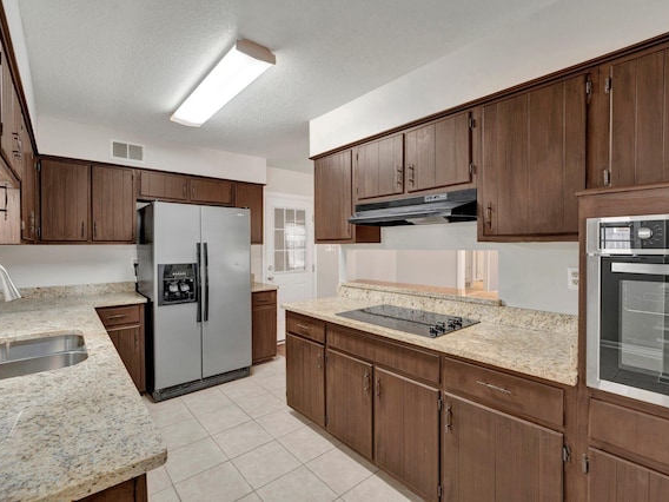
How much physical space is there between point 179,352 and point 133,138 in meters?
2.24

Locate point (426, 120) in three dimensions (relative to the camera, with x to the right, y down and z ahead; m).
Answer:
(0.63, -0.88, 2.32)

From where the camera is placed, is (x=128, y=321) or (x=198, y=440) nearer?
(x=198, y=440)

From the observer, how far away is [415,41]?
2047 mm

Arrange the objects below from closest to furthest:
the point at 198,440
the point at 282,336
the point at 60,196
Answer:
the point at 198,440 < the point at 60,196 < the point at 282,336

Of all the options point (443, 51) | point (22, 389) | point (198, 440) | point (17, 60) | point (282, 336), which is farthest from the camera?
point (282, 336)

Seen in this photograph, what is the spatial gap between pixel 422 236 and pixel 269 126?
1.83 meters

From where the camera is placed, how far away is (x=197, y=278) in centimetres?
337

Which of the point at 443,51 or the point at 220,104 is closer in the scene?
the point at 443,51

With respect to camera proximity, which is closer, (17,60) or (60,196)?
(17,60)

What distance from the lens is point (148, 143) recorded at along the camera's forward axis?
143 inches

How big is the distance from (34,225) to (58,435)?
283cm

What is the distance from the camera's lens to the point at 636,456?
1.22 metres

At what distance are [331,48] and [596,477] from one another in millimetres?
2453

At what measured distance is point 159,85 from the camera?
2.49m

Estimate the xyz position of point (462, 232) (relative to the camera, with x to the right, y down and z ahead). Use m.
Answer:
(0.92, -0.13, 2.47)

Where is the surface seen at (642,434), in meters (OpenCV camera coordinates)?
(1.08, 0.65, 1.21)

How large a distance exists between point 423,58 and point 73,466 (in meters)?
2.56

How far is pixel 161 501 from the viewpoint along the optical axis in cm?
194

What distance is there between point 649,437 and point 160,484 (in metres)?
2.47

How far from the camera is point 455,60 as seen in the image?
2168 mm

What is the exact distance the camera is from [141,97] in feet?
8.78

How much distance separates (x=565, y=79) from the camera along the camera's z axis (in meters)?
1.69
